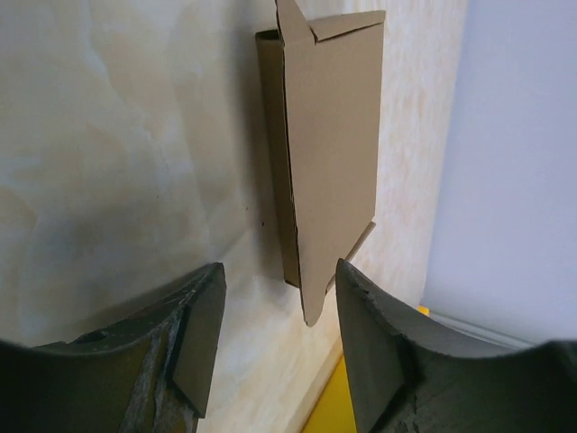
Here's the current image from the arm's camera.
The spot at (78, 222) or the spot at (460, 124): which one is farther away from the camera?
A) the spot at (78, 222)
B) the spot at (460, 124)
B
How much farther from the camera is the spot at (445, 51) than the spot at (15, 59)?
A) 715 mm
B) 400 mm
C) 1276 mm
B
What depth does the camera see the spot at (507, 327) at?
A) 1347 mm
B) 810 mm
B
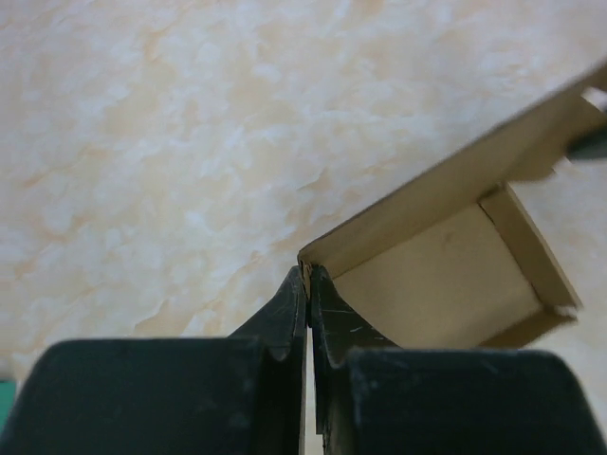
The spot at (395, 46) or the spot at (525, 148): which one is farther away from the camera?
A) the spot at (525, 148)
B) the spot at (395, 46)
B
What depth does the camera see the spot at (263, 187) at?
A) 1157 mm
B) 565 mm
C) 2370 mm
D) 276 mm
D
